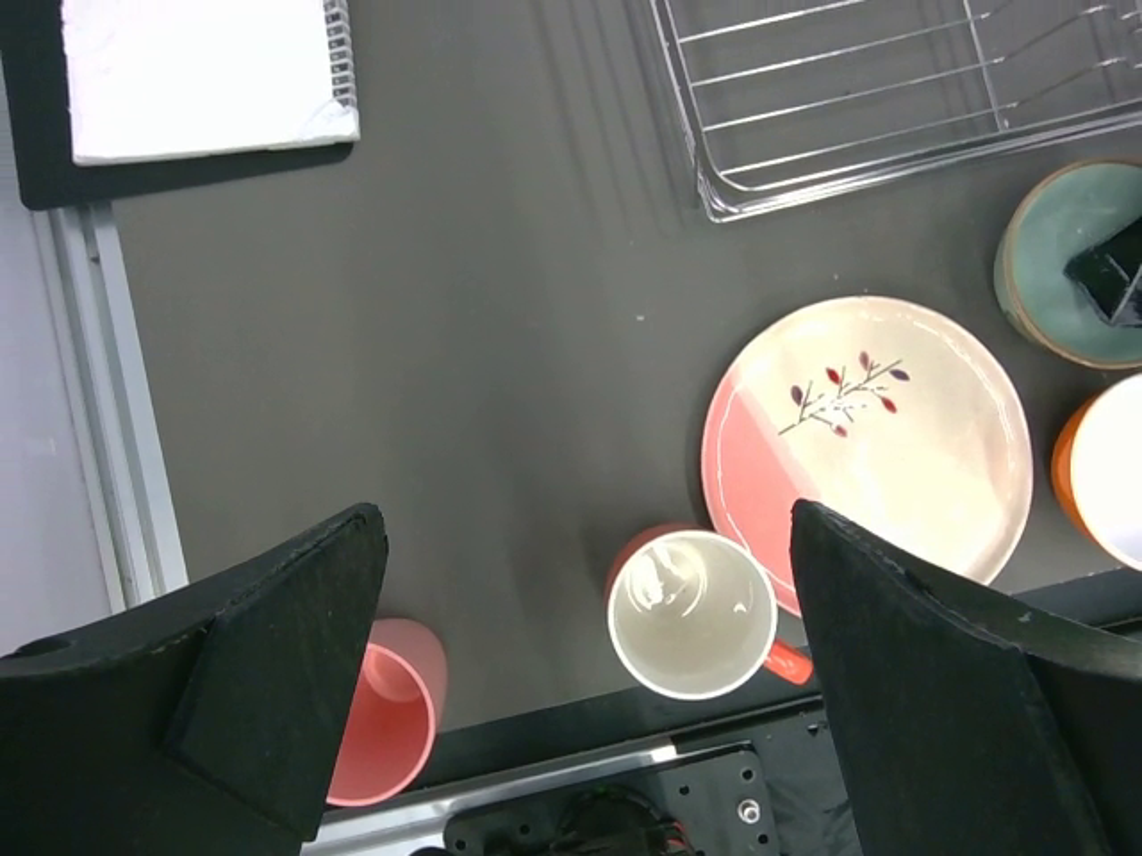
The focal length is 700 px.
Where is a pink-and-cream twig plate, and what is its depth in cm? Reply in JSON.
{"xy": [866, 405], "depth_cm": 43.9}
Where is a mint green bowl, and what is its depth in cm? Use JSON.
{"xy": [1092, 197], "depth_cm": 43.1}
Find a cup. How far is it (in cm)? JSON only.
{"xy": [402, 749], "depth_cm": 35.6}
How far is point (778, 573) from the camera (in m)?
0.430
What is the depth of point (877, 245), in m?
0.449
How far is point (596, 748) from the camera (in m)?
0.440
